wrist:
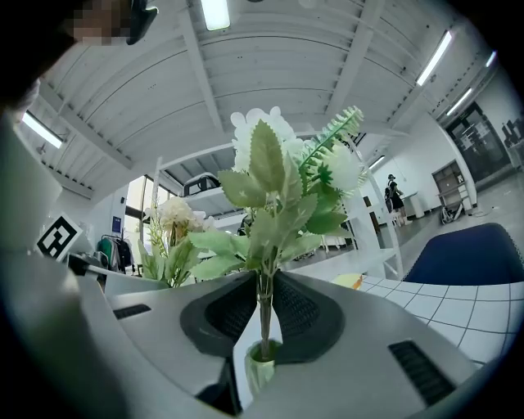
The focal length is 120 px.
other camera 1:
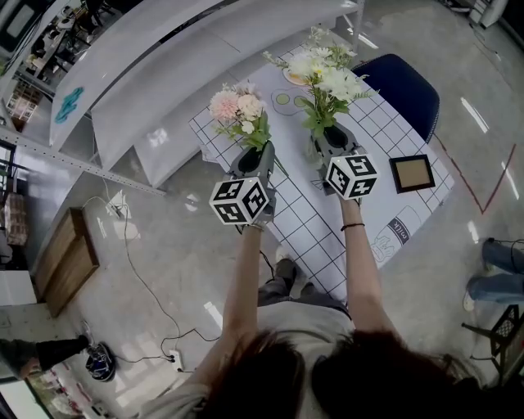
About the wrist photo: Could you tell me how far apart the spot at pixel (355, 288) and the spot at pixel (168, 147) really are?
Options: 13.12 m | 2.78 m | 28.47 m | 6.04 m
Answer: 2.78 m
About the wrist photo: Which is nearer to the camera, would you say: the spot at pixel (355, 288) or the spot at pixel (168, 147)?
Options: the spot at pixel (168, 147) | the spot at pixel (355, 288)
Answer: the spot at pixel (355, 288)
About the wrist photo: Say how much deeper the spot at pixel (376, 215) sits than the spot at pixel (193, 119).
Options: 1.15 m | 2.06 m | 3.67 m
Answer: 2.06 m
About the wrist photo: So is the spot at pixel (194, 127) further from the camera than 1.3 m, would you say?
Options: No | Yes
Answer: Yes
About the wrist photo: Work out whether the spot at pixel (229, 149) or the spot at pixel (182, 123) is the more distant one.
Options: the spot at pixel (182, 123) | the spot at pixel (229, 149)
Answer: the spot at pixel (182, 123)
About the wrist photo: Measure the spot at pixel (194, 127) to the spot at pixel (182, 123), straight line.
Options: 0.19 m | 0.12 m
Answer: 0.19 m
